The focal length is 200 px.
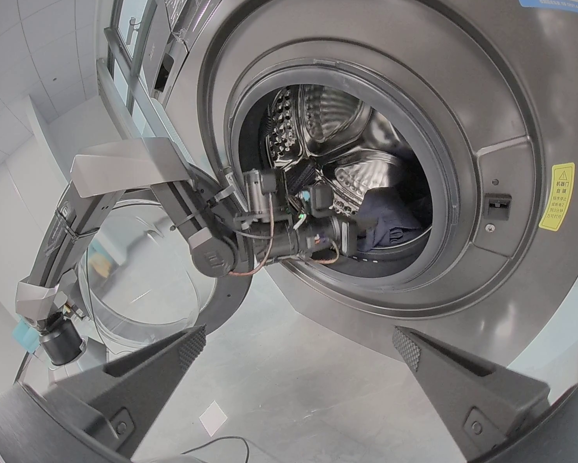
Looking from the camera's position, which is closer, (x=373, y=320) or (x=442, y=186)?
(x=442, y=186)

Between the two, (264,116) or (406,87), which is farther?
(264,116)

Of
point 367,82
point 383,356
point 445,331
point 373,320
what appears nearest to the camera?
point 367,82

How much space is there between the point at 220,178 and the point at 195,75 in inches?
7.79

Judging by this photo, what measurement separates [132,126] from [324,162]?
314.3 centimetres

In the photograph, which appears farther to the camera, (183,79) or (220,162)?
(220,162)

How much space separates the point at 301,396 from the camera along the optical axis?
1.470 feet

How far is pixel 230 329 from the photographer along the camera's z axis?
2.524 feet

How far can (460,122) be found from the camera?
98 millimetres

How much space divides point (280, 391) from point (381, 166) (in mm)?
664

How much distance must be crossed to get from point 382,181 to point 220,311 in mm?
512

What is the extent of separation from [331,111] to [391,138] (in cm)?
16.0

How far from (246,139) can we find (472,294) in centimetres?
35.9

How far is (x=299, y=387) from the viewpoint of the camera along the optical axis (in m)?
0.471

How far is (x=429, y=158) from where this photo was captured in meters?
0.127

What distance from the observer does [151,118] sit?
1903 mm

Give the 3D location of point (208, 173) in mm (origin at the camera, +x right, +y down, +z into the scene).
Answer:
(-167, -119, 391)

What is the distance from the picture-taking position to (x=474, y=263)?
15.2 centimetres

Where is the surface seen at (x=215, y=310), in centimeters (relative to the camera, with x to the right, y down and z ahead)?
(-17.1, 18.5, 44.1)

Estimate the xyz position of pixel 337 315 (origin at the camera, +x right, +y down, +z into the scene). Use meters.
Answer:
(0.116, 0.202, 0.457)

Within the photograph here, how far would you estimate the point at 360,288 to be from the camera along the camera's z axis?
1.073 ft

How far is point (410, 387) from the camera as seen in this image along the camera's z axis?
1.135 feet

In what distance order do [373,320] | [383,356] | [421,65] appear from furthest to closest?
1. [383,356]
2. [373,320]
3. [421,65]
